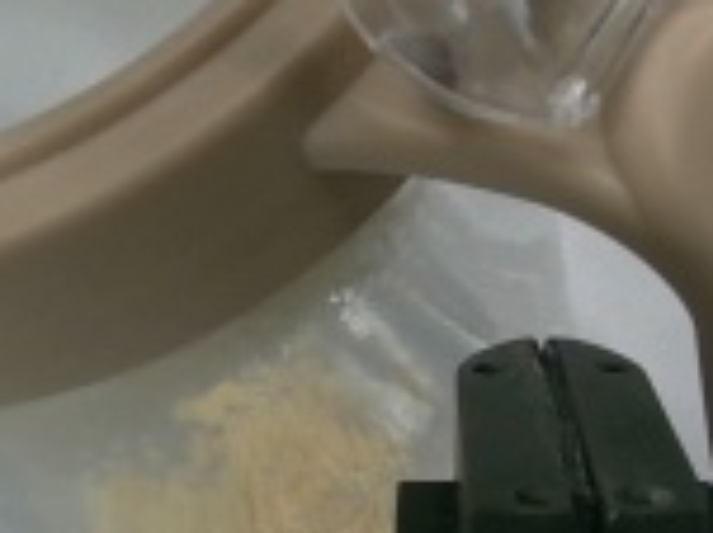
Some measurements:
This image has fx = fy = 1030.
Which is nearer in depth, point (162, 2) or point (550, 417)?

point (550, 417)

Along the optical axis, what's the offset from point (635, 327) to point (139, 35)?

2.8 inches

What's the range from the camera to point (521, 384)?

3.7 inches

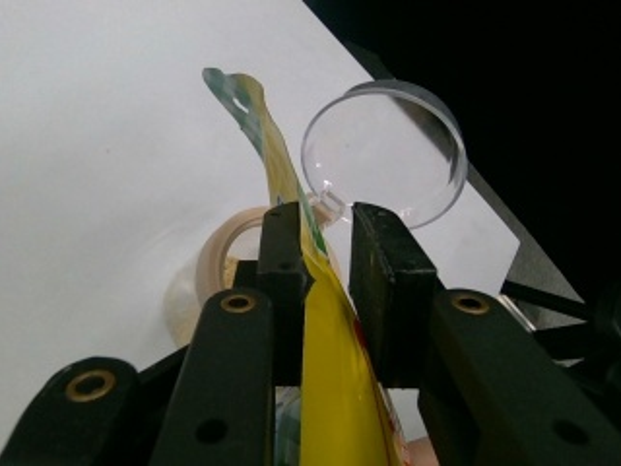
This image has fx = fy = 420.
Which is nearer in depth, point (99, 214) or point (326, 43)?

point (99, 214)

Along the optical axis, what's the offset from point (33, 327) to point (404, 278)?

-6.0 inches

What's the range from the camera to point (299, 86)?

16.0 inches

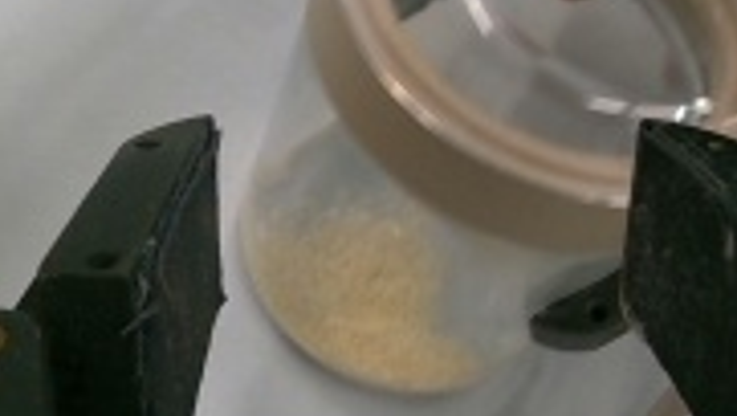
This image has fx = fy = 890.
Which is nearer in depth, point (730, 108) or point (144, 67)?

point (730, 108)

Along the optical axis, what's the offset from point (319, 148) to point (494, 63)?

-0.9 inches

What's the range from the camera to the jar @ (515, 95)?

5.6 inches

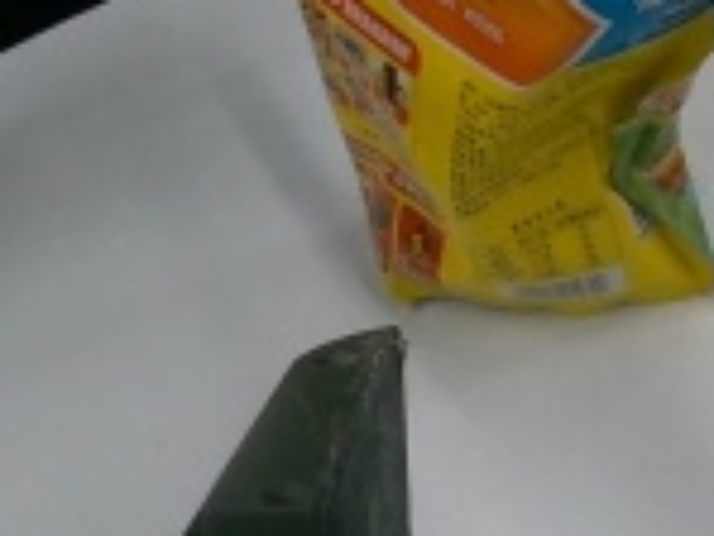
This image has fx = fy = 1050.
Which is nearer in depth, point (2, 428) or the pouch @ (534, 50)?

the pouch @ (534, 50)

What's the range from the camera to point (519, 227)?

9.8 inches

